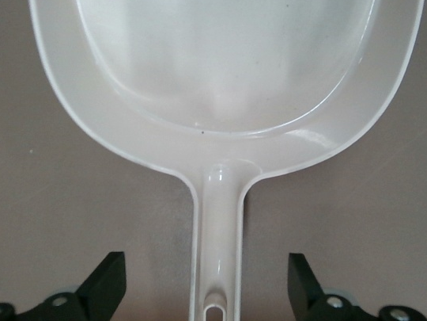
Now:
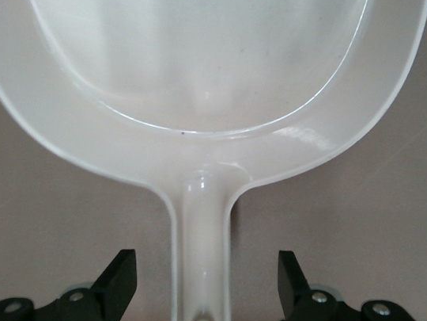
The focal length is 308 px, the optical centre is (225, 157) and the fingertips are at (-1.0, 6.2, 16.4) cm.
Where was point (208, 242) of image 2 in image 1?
[223, 225]
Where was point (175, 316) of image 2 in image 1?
[193, 286]
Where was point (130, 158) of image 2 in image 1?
[160, 151]
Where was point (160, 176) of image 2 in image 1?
[185, 167]
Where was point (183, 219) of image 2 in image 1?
[203, 204]
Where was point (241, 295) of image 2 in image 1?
[247, 281]
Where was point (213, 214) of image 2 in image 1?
[229, 201]
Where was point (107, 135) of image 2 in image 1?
[140, 131]
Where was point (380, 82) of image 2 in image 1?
[376, 92]
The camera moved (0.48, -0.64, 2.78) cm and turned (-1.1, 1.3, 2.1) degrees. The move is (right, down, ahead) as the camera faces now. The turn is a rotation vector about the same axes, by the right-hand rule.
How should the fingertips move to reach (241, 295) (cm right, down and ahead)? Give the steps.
Same point in image 1: (247, 281)
Lens distortion: small
Without the rotation = (247, 281) rotated by (1.1, -1.3, -2.1) degrees = (244, 273)
Parallax in y = 273 - 295 = -22 px
Pixels from centre = 273 - 157 = 116 px
Depth = (focal length * move down - pixels from centre * move ahead) / parallax = (308 * (-0.64) - 116 * 2.78) / (-22) = (-197.12 - 322.48) / (-22) = -519.6 / (-22) = 23.6 cm
Right of the camera = (x - centre x) * depth / focal length = (241 - 225) * 23.6 / 308 = 1.2 cm
Down from the camera = (y - centre y) * depth / focal length = (295 - 157) * 23.6 / 308 = 10.6 cm
Offset = (right, down, depth) - fingertips = (1.2, 10.6, 23.6) - (-1.0, 6.2, 16.4) = (2.2, 4.4, 7.2) cm
Between the fingers? no
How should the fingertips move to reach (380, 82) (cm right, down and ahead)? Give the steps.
Same point in image 1: (376, 92)
Lens distortion: small
Without the rotation = (376, 92) rotated by (1.1, -1.3, -2.1) degrees = (366, 81)
Parallax in x = 366 - 380 = -14 px
Pixels from centre = 366 - 225 = 141 px
Depth = (focal length * move right - pixels from centre * move ahead) / parallax = (308 * 0.48 - 141 * 2.78) / (-14) = (147.84 - 391.98) / (-14) = -244.14 / (-14) = 17.4 cm
Right of the camera: about 8.9 cm
Down from the camera: about -4.3 cm
Offset = (right, down, depth) - fingertips = (8.9, -4.3, 17.4) - (-1.0, 6.2, 16.4) = (9.9, -10.5, 1.0) cm
Between the fingers? no
